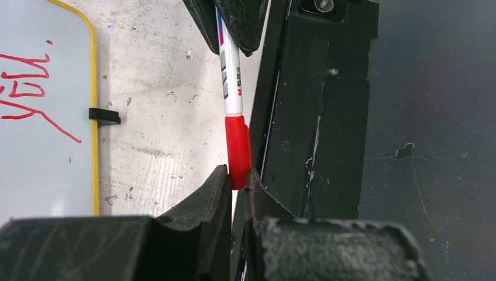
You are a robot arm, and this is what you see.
* **Euclidean distance to the red cap at (x=236, y=129) from fingertips:** 3 centimeters.
* **the whiteboard at (x=48, y=143) lateral side:** Left.
* **tool tip to the whiteboard at (x=48, y=143) along axis:** 7 centimeters.
